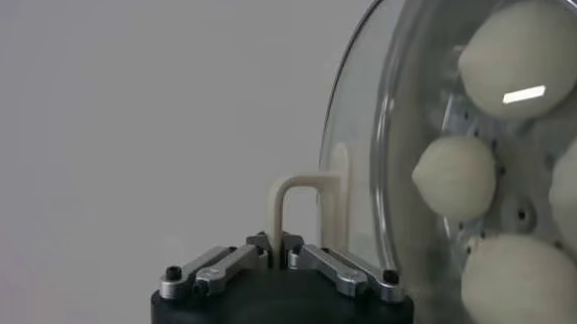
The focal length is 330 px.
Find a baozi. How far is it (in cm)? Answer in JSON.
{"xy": [455, 178], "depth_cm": 26.3}
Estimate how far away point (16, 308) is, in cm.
54.3
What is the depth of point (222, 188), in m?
0.554
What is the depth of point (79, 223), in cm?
55.2
